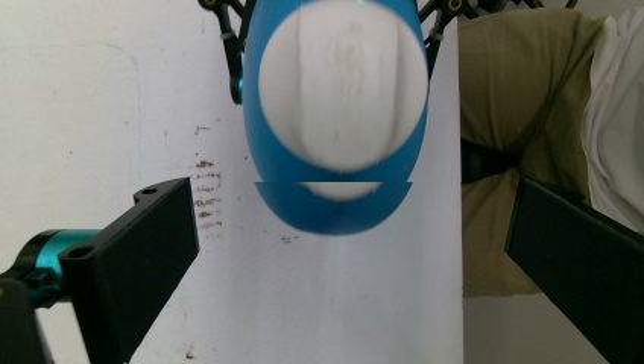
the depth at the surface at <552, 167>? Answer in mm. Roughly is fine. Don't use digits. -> four hundred thirteen millimetres
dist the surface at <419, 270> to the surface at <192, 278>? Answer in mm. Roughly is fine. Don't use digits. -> two hundred thirteen millimetres
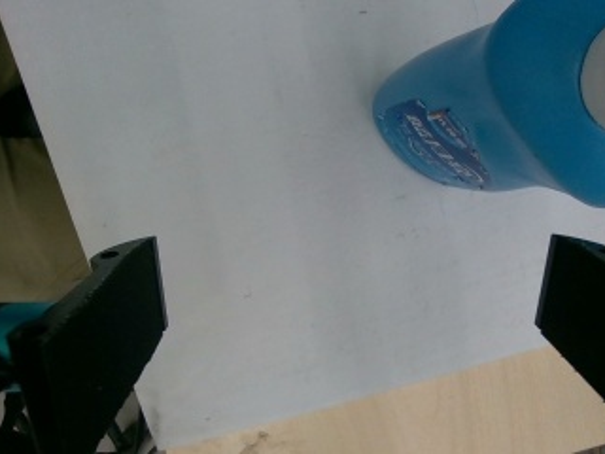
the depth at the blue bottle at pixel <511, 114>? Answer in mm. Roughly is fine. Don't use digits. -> one hundred thirty millimetres
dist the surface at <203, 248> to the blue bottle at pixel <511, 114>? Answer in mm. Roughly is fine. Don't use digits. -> two hundred fifteen millimetres
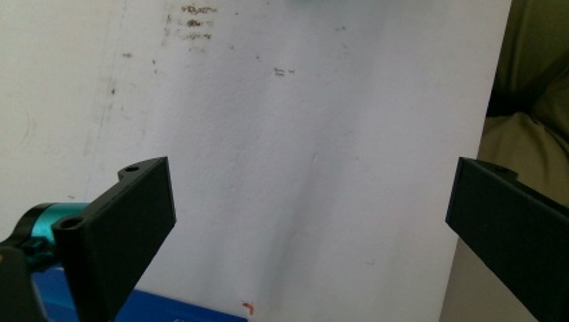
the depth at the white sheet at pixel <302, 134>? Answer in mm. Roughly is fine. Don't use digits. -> two hundred twenty-eight millimetres
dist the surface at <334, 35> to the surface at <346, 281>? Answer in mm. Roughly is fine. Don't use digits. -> one hundred ninety-two millimetres
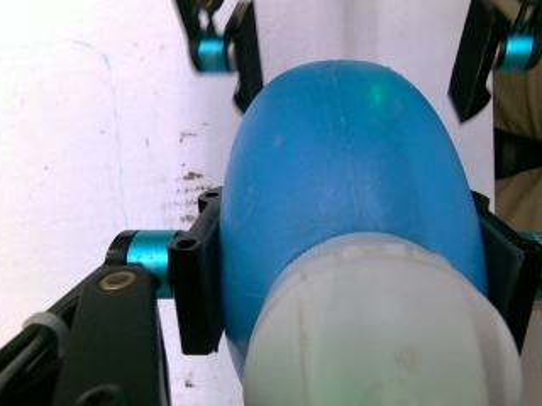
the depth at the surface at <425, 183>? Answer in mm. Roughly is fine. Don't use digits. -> eighty-one millimetres
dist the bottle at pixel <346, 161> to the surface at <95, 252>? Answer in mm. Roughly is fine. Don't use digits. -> three hundred four millimetres
